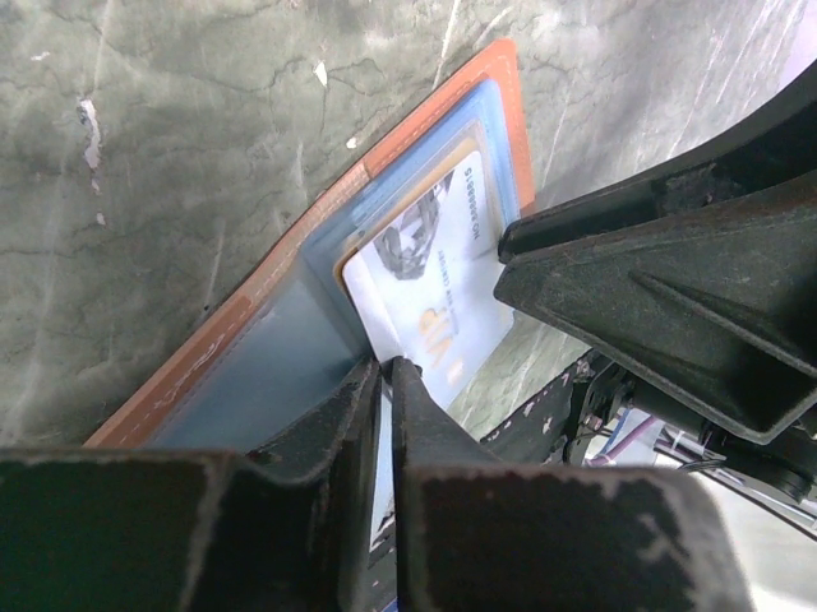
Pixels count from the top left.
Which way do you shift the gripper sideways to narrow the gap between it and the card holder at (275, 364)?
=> left
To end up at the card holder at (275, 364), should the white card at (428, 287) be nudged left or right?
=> left
